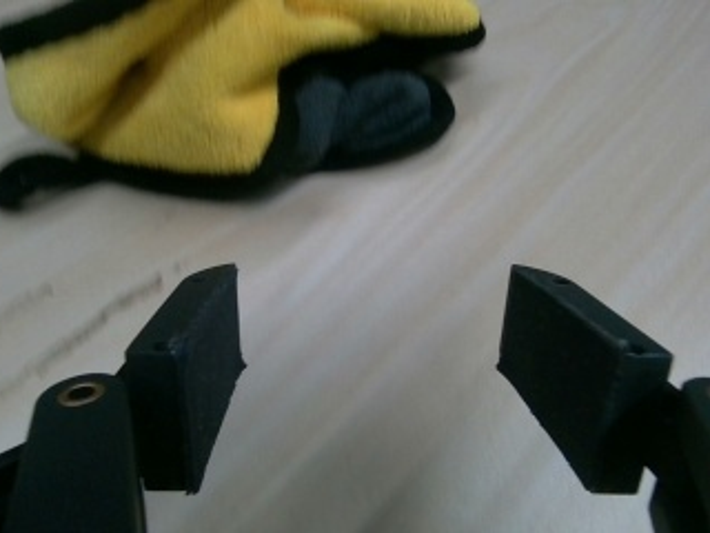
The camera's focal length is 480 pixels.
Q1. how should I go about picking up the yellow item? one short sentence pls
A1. Pinch a raised fold and lift it gently, since it's soft and floppy.

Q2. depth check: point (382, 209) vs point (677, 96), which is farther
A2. It would be point (677, 96).

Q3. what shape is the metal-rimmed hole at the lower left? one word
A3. Round

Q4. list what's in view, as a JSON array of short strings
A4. ["yellow and dark grey cloth with black edging", "pale wood-grain surface", "two black gripper fingers"]

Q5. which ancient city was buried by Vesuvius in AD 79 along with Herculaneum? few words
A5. Pompeii, in Roman Italy

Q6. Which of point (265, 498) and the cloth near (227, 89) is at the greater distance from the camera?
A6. Looks like the cloth near (227, 89).

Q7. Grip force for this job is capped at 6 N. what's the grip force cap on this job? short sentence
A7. The grip force is capped at 6 N.

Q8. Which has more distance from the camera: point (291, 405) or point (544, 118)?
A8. Point (544, 118) is further away.

